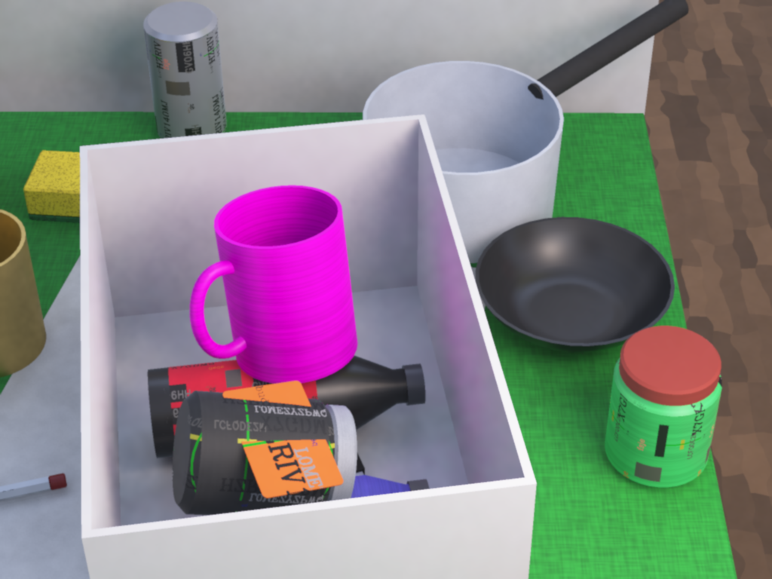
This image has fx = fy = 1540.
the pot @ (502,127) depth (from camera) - 139 centimeters
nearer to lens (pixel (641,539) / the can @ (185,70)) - Pixel (641,539)
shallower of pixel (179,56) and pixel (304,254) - Pixel (304,254)
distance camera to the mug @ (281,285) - 104 centimeters
